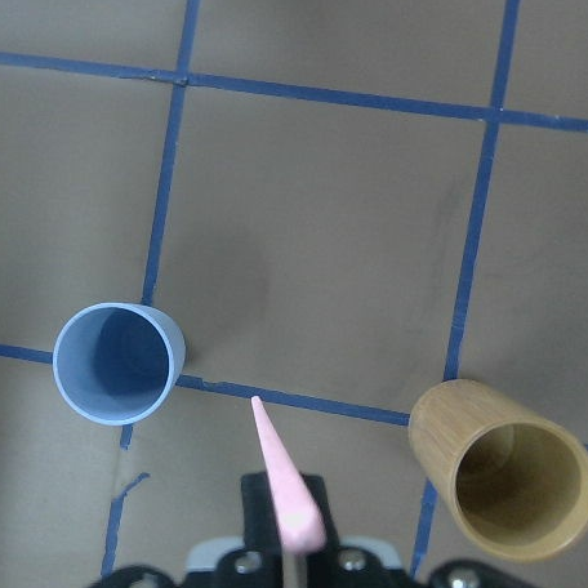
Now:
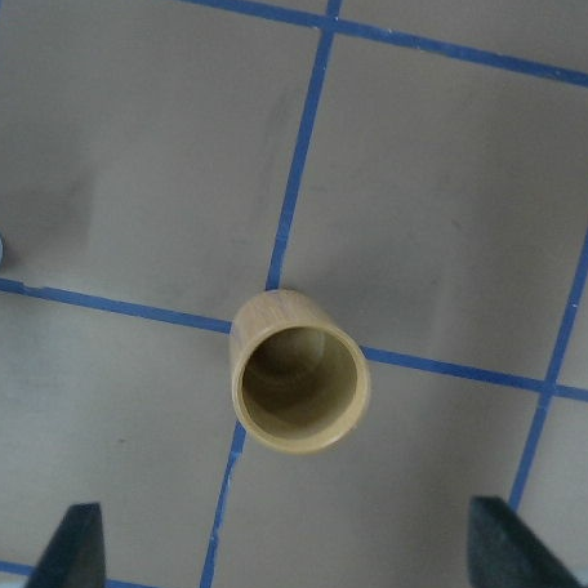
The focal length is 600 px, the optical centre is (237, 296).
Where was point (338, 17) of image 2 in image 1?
[503, 108]
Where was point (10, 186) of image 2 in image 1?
[191, 288]
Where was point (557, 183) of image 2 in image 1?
out of view
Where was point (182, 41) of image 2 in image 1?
[351, 145]
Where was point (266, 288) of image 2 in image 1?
[444, 378]
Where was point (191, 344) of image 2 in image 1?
[368, 437]
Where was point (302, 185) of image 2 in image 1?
[477, 272]
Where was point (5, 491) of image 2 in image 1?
out of view
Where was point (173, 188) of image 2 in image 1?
[346, 283]
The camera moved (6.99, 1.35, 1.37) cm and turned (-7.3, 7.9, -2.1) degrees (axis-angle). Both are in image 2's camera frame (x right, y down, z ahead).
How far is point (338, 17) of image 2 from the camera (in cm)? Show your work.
Match in image 1: (503, 108)
Lens distortion: small
Corrected for the turn = (503, 108) rotated by (7.3, -7.9, 2.1) degrees = (427, 41)
Disparity in x = 427 − 338 = 89 px
Pixels from centre = 427 − 237 = 190 px
Depth = (focal length × move right − pixels from centre × move ahead) / disparity = (600 × 6.99 − 190 × 1.37) / 89 = (4194 − 260.3) / 89 = 3933.7 / 89 = 44.2 cm
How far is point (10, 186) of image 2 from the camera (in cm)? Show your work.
Match in image 1: (191, 288)
Lens distortion: small
Corrected for the turn = (191, 288) rotated by (7.3, -7.9, 2.1) degrees = (107, 207)
Disparity in x = 107 − 10 = 97 px
Pixels from centre = 107 − 237 = -130 px
Depth = (focal length × move right − pixels from centre × move ahead) / disparity = (600 × 6.99 − (-130) × 1.37) / 97 = (4194 − (-178.1)) / 97 = 4372.1 / 97 = 45.1 cm
